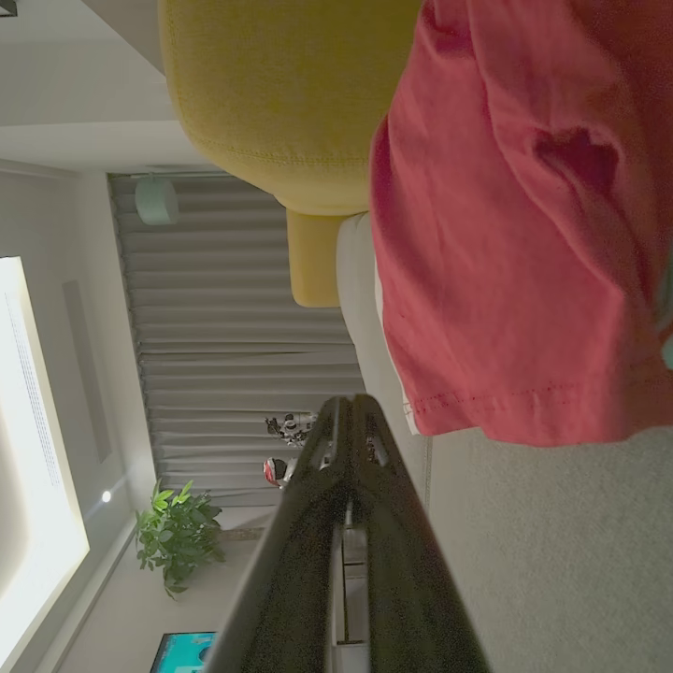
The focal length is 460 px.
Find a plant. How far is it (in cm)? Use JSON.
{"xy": [178, 524], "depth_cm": 362.7}
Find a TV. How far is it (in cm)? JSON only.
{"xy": [185, 648], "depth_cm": 292.6}
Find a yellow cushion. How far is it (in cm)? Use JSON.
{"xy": [285, 66], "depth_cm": 49.0}
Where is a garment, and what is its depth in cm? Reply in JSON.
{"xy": [564, 94], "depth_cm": 11.4}
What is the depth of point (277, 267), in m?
3.874
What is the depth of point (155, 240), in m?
3.769
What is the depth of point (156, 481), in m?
4.400
